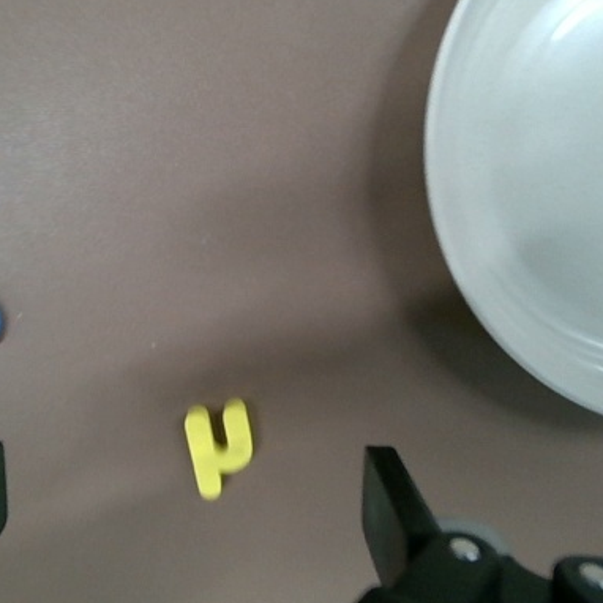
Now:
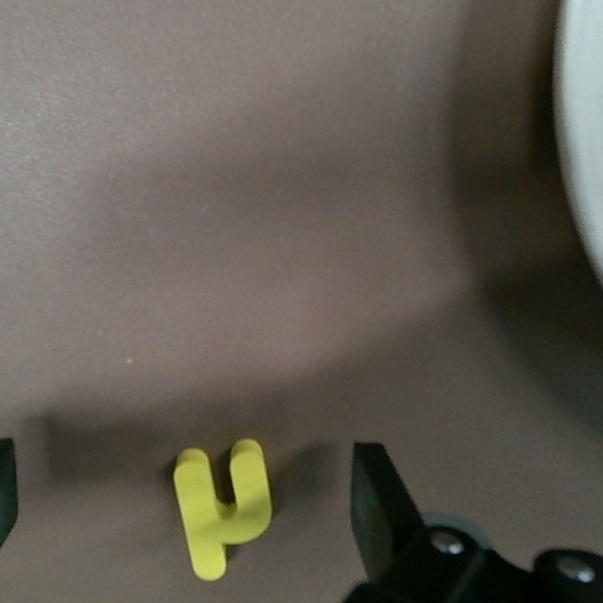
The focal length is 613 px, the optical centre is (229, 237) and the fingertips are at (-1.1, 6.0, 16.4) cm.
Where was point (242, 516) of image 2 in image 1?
[232, 453]
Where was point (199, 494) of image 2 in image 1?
[202, 437]
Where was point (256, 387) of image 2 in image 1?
[241, 362]
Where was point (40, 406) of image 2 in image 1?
[91, 378]
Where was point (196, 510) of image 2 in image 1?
[200, 448]
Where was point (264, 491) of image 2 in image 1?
[247, 434]
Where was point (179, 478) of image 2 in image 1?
[188, 426]
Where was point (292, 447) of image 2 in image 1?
[266, 404]
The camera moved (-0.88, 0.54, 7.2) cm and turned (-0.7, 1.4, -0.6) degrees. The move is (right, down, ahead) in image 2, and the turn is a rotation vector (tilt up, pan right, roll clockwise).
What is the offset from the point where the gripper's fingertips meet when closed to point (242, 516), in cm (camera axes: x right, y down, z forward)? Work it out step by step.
Match in image 1: (232, 453)
Lens distortion: small
With the camera's turn undone = (232, 453) rotated by (0.7, -1.4, 0.6) degrees = (215, 445)
Disparity in y = 445 - 516 = -71 px
Pixels from centre = 445 - 237 = 208 px
Depth = (focal length * move down - pixels from centre * move ahead) / disparity = (613 * 0.54 - 208 * 7.2) / (-71) = (331.02 - 1497.6) / (-71) = -1166.58 / (-71) = 16.4 cm
Right of the camera = (x - centre x) * depth / focal length = (242 - 229) * 16.4 / 613 = 0.3 cm
Down from the camera = (y - centre y) * depth / focal length = (516 - 237) * 16.4 / 613 = 7.5 cm
Offset = (right, down, depth) - fingertips = (0.3, 7.5, 16.4) - (-1.1, 6.0, 16.4) = (1.4, 1.5, 0.0) cm
If I closed now, would that point be between the fingertips? maybe
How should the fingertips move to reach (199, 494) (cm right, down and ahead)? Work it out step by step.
Match in image 1: (202, 437)
Lens distortion: small
With the camera's turn undone = (202, 437) rotated by (0.7, -1.4, 0.6) degrees = (185, 429)
Disparity in y = 429 - 494 = -65 px
Pixels from centre = 429 - 237 = 192 px
Depth = (focal length * move down - pixels from centre * move ahead) / disparity = (613 * 0.54 - 192 * 7.2) / (-65) = (331.02 - 1382.4) / (-65) = -1051.38 / (-65) = 16.2 cm
Right of the camera = (x - centre x) * depth / focal length = (199 - 229) * 16.2 / 613 = -0.8 cm
Down from the camera = (y - centre y) * depth / focal length = (494 - 237) * 16.2 / 613 = 6.8 cm
Offset = (right, down, depth) - fingertips = (-0.8, 6.8, 16.2) - (-1.1, 6.0, 16.4) = (0.3, 0.8, -0.2) cm
If I closed now, would that point be between the fingertips? yes
